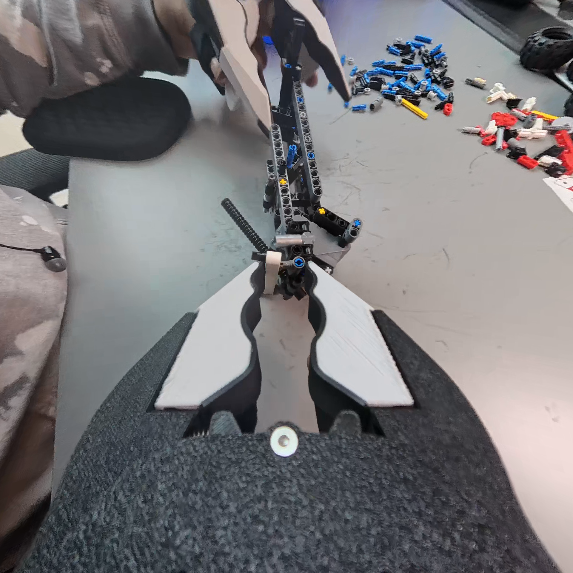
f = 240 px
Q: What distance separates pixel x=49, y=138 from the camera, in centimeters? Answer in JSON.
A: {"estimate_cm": 26.4}
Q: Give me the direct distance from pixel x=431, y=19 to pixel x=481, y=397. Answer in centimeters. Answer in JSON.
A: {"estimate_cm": 53.0}
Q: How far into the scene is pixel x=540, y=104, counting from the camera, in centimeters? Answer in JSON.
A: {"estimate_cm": 27.9}
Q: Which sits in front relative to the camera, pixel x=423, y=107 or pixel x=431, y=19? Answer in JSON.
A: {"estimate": "pixel x=423, y=107"}
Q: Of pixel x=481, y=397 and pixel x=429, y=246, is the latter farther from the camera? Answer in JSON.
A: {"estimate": true}
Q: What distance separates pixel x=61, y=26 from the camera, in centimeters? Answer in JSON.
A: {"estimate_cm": 23.7}
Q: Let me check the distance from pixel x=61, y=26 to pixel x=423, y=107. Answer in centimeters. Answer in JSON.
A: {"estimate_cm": 39.0}
